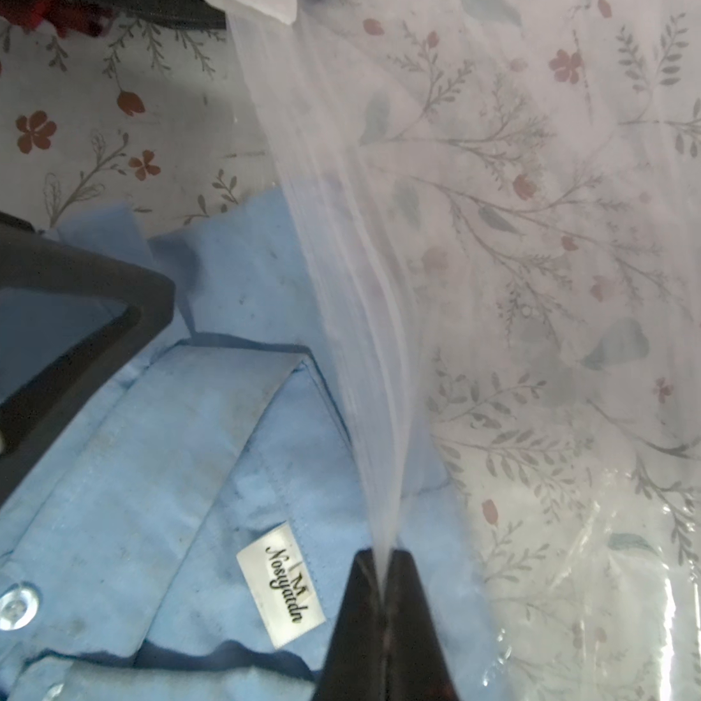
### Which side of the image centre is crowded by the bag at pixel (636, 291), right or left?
Right

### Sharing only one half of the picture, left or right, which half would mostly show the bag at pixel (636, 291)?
Right

